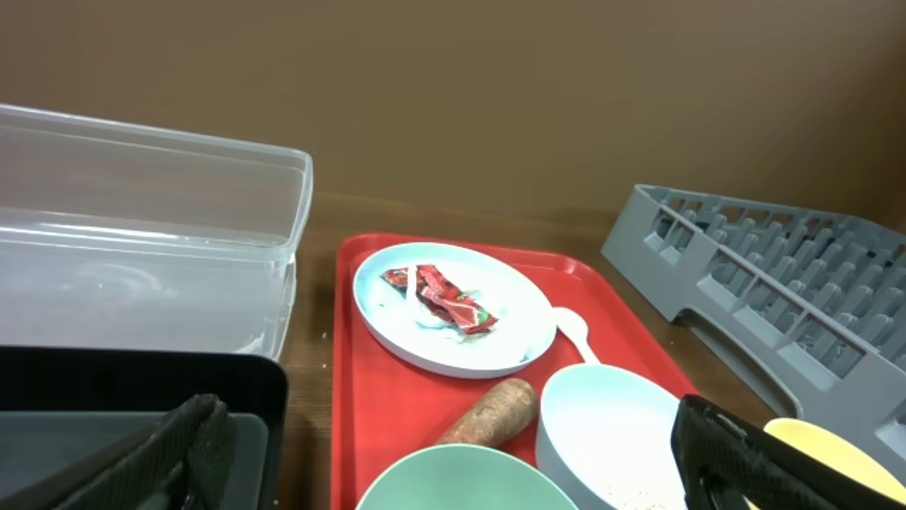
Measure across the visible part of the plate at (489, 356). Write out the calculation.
Physical span ≈ 17.9 cm
Edges: (354, 278), (550, 343)
Apparent span = sqrt((550 - 354)^2 + (343 - 278)^2) = 206 px
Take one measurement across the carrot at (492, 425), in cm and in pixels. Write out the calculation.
Physical span ≈ 3.0 cm
Edges: (474, 405), (507, 440)
Apparent span = sqrt((507 - 474)^2 + (440 - 405)^2) = 48 px
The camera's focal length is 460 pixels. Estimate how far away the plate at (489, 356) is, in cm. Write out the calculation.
Distance = focal length * physical span / apparent span = 460 * 17.9 / 206 = 40.0 cm
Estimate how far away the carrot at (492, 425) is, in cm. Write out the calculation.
Distance = focal length * physical span / apparent span = 460 * 3.0 / 48 = 28.8 cm
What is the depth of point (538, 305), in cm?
43.8
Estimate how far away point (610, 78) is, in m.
0.597
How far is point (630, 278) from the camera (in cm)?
56.8
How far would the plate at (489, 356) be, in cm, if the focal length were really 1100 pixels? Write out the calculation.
Distance = focal length * physical span / apparent span = 1100 * 17.9 / 206 = 95.6 cm
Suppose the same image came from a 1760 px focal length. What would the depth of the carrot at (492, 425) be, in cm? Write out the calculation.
Distance = focal length * physical span / apparent span = 1760 * 3.0 / 48 = 110.0 cm
